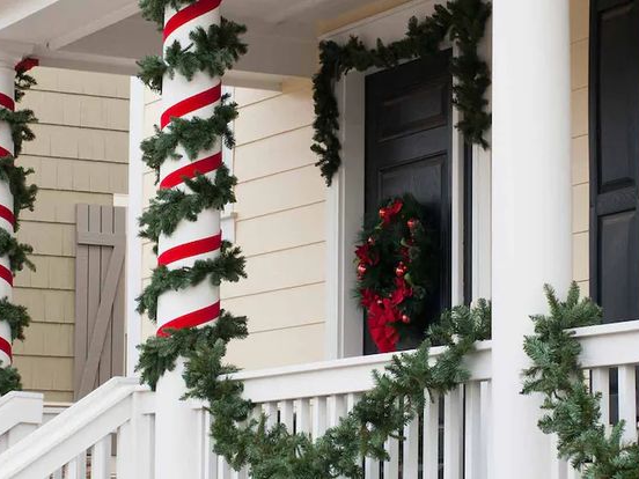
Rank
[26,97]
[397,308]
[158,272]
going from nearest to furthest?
[158,272] → [397,308] → [26,97]

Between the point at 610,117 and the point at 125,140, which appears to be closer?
the point at 610,117

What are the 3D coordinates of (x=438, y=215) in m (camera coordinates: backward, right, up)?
(-8.91, 0.63, 0.13)

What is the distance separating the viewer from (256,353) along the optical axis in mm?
10088

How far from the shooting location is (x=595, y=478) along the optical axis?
16.6 ft

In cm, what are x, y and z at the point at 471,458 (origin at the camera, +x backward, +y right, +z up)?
(-588, 53, -77)

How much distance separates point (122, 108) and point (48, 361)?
2182 millimetres

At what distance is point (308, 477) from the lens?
6161mm

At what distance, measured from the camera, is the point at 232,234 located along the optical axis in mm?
10405

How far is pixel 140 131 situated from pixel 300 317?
2136 mm

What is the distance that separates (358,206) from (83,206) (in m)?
4.55

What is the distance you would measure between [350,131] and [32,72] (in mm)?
4696

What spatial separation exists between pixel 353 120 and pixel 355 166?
0.26 metres

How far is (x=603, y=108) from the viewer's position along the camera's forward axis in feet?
25.2

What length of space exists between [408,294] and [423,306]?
0.33 ft

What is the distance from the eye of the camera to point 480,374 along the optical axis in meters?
5.87

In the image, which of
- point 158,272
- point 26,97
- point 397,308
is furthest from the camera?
point 26,97

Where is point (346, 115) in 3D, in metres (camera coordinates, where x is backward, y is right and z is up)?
(-9.52, 0.15, 0.71)

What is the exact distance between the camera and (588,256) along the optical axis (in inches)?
303

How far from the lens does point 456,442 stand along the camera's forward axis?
5.97m

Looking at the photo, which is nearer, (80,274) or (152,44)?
(152,44)

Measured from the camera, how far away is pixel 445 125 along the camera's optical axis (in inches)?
352

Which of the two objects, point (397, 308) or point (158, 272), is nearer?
point (158, 272)
